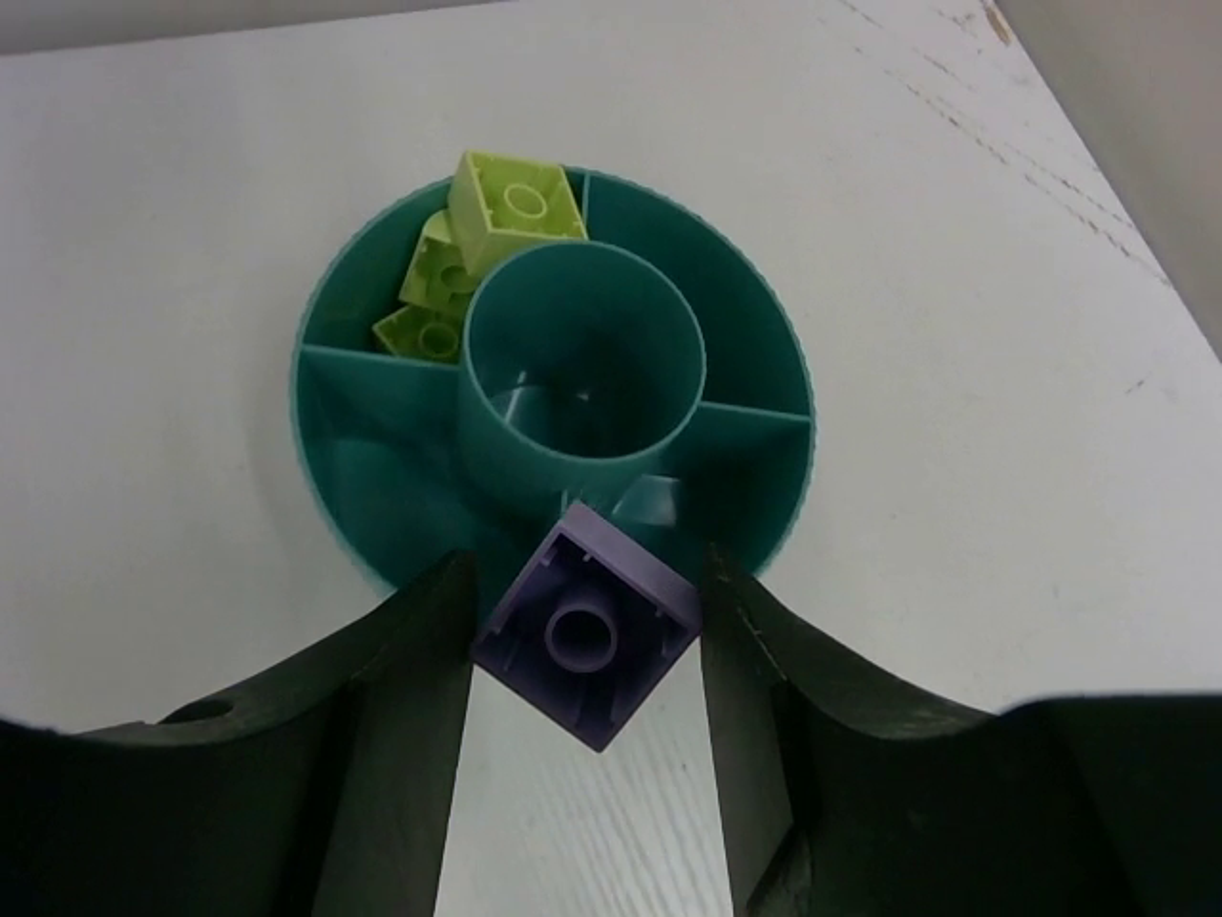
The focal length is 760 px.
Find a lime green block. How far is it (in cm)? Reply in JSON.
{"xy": [510, 205], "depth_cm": 20.9}
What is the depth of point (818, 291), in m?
0.360
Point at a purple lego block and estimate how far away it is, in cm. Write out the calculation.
Location: (596, 619)
Edges: (534, 704), (647, 552)
Span in pixels = sqrt((647 - 534)^2 + (704 - 552)^2) = 189 px
Actual span ≈ 3.4 cm
Depth = focal length * actual span / span in pixels = 760 * 3.4 / 189 = 13.7 cm
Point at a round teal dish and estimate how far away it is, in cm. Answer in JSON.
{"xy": [631, 381], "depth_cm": 23.5}
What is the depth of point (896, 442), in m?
0.344
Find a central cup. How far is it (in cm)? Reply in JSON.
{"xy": [583, 344], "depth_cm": 23.8}
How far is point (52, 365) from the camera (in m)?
0.269
